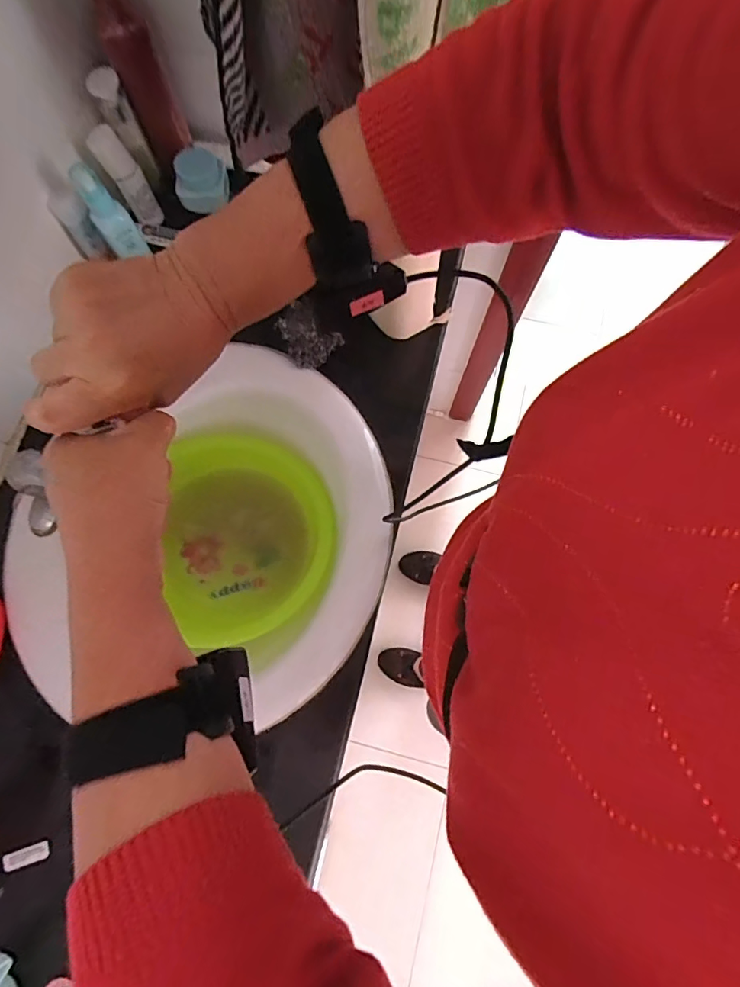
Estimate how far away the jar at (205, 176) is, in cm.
67.5
